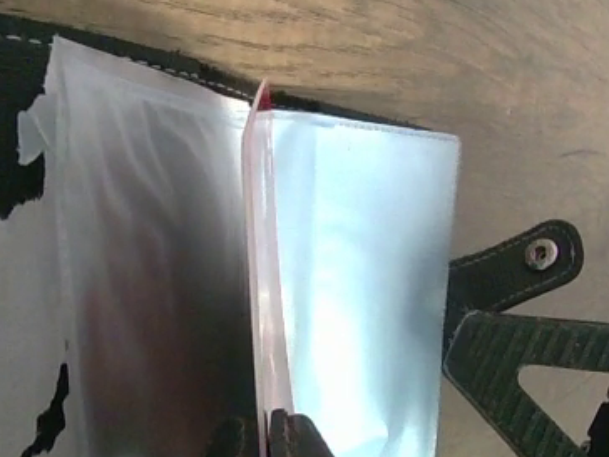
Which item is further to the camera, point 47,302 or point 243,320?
point 243,320

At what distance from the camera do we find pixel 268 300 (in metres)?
0.132

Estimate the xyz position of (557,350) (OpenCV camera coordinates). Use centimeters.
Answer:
(5.6, 2.7, 14.9)

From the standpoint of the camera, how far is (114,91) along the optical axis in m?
0.106

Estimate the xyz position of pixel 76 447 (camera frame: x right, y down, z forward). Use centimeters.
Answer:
(-3.6, 3.4, 10.0)

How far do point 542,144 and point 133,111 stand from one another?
0.743ft

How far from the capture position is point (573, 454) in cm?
14.3

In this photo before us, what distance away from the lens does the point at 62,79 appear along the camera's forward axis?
3.88 inches

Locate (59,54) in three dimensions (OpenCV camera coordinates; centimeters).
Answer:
(-3.8, -2.7, 9.8)

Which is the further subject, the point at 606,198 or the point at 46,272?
the point at 606,198

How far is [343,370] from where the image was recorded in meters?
0.150

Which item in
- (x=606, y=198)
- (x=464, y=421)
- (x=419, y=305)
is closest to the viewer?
(x=419, y=305)

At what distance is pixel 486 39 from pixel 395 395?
0.141 meters

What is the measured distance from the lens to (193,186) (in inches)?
4.72

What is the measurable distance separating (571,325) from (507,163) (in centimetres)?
12.0

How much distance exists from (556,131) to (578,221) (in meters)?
0.053

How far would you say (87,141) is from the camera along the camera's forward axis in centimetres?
10.2

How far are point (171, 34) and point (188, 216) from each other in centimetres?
3.4

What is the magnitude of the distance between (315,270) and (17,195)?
6.6 cm

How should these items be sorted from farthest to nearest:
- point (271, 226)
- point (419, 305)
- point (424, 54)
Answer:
point (424, 54) > point (419, 305) > point (271, 226)

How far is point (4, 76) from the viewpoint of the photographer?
9.1cm

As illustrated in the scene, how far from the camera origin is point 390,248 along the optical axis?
6.26 inches
